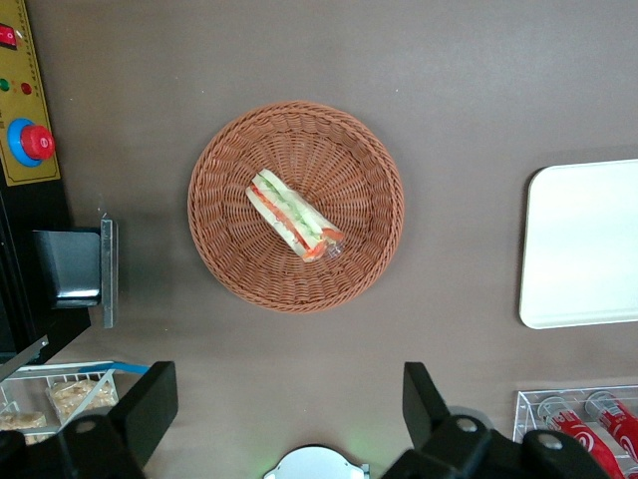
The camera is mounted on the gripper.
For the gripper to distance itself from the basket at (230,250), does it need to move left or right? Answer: right
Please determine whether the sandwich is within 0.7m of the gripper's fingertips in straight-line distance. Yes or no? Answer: yes
